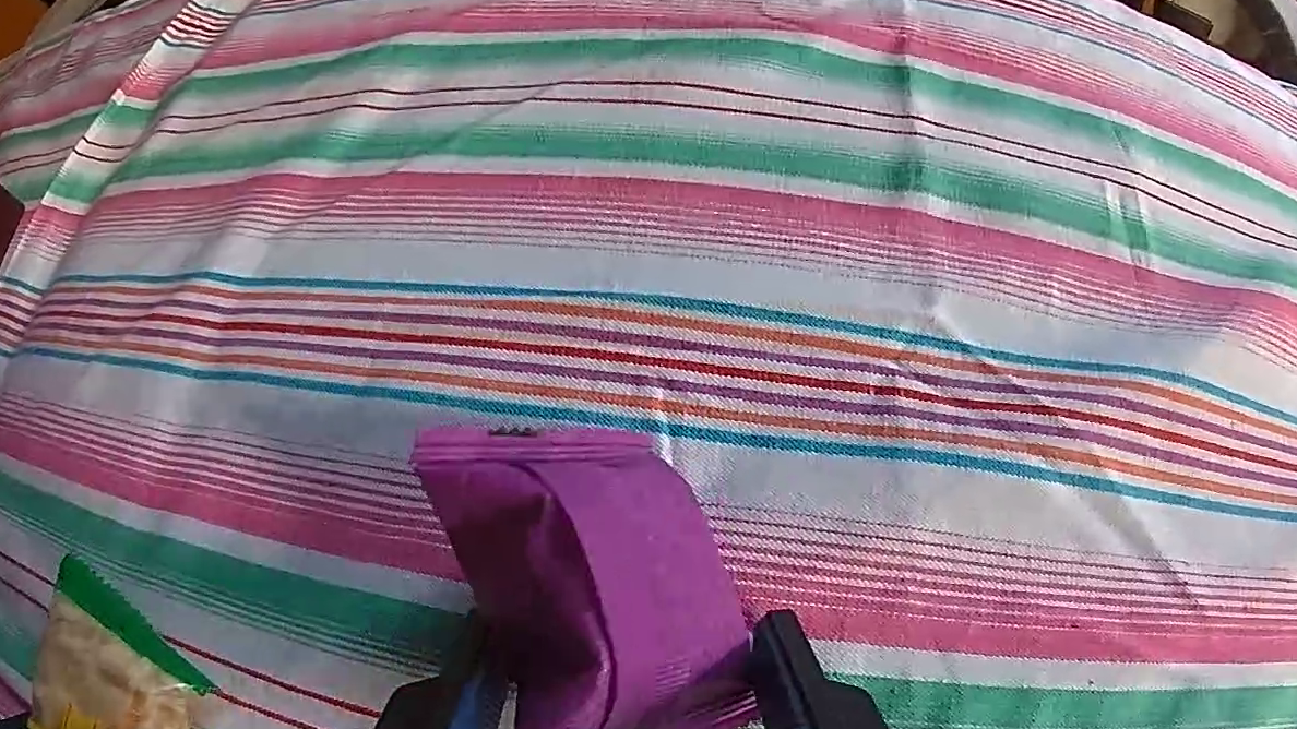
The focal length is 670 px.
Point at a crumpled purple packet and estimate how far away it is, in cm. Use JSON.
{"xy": [597, 592], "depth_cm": 9.3}
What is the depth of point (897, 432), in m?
0.14
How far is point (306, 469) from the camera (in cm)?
14.9
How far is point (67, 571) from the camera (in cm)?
12.1
